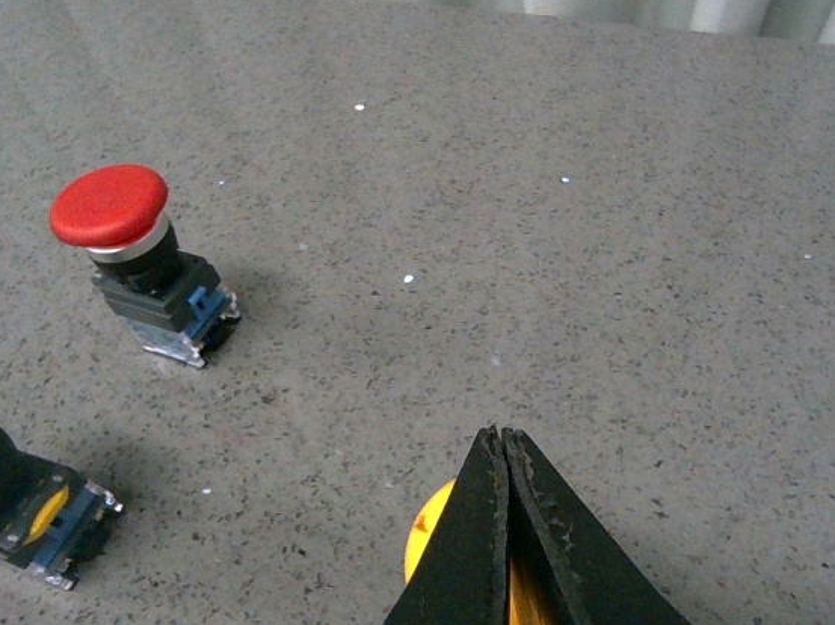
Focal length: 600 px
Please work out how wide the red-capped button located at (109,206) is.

~3.6 centimetres

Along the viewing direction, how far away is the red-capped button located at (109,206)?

~19.4 centimetres

